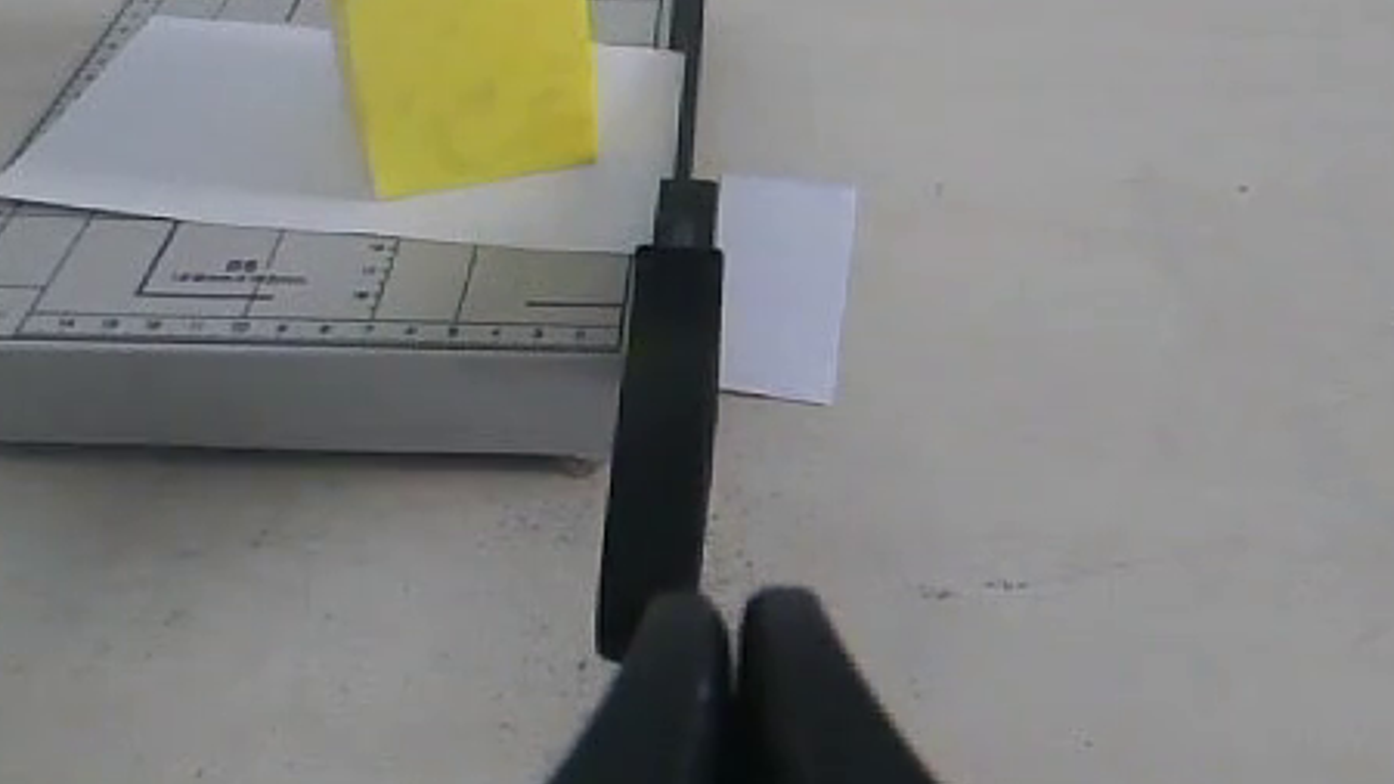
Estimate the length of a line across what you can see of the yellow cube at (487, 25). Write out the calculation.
Physical size ≈ 6.3 cm
Endpoints: (338, 50), (586, 9)
Size in the image = √((586 − 338)² + (50 − 9)²) = 251 px
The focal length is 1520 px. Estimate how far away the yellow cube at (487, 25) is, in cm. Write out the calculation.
Distance = focal length × physical size ÷ size in the image = 1520 × 6.3 ÷ 251 = 38.2 cm
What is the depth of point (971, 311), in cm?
43.0
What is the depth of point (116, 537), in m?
0.358
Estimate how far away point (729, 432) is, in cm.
38.8
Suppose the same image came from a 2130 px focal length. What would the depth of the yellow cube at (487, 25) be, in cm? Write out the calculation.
Distance = focal length × physical size ÷ size in the image = 2130 × 6.3 ÷ 251 = 53.5 cm
